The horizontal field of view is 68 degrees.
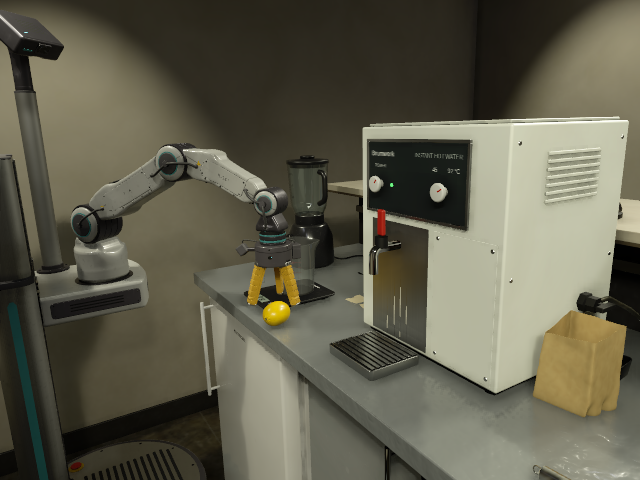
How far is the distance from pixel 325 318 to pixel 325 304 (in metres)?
0.10

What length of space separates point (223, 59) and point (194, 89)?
7.59 inches

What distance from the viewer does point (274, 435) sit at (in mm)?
1301

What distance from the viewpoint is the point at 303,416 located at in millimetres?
1276

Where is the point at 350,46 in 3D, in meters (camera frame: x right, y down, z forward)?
(0.156, -0.992, 2.455)

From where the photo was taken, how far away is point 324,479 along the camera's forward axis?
1167 millimetres

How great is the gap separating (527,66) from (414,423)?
8.052 ft

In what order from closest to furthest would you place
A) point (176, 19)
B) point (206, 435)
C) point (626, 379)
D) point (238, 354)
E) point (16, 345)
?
point (626, 379) → point (16, 345) → point (238, 354) → point (176, 19) → point (206, 435)

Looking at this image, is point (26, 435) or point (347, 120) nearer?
point (26, 435)

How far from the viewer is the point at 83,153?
6.258 ft

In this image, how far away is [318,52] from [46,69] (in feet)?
3.94

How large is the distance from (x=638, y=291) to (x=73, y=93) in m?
1.97

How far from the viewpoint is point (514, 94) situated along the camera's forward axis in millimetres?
2732

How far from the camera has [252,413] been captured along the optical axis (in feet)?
4.69

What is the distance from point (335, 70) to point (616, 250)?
1.71 meters

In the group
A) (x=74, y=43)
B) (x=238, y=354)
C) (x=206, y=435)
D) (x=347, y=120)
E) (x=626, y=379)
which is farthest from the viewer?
(x=347, y=120)

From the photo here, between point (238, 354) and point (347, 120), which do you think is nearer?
point (238, 354)

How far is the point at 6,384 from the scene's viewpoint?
3.852 feet

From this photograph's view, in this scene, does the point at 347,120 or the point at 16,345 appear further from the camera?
the point at 347,120

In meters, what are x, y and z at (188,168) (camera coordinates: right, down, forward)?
(-0.315, -0.171, 1.146)

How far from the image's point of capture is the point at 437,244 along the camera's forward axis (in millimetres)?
881

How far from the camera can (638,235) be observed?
35.95 inches

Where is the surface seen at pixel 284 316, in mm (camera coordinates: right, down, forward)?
(-86, 185, 1161)
